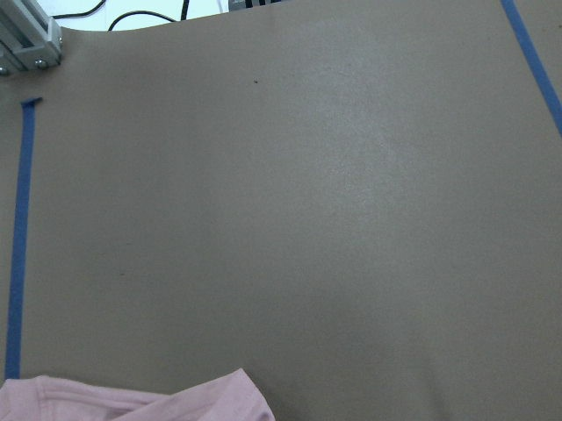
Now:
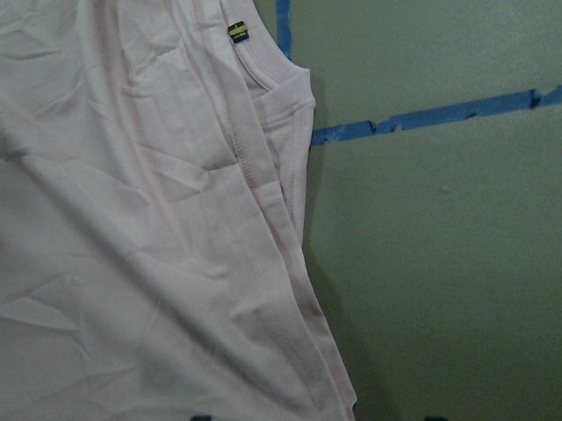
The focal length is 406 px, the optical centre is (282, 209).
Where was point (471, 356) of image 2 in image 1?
out of view
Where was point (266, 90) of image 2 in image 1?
out of view
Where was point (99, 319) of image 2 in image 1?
out of view
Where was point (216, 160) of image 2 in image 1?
out of view
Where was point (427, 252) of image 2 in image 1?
out of view
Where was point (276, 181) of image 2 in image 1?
out of view
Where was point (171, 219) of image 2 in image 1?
out of view
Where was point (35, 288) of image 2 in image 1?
out of view
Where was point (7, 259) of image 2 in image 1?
out of view
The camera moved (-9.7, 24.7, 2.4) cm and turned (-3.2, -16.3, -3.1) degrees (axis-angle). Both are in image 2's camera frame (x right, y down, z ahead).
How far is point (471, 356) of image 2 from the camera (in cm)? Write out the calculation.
In image 1: out of view, so can't triangulate
Depth by eye ≈ 17.2 cm
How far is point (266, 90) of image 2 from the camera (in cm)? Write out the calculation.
In image 1: out of view, so can't triangulate
Depth by eye ≈ 24.8 cm
